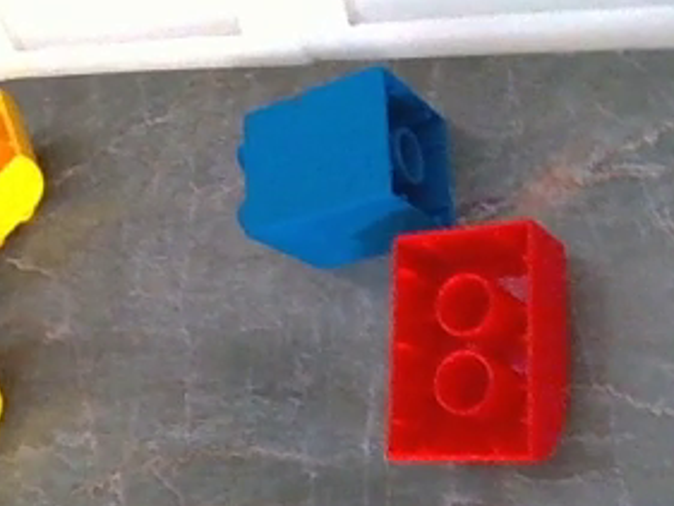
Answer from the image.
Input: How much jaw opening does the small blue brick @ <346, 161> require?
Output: 5.4 centimetres.
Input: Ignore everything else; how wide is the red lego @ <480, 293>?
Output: 3.6 centimetres.
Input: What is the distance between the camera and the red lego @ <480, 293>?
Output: 19.3 centimetres.
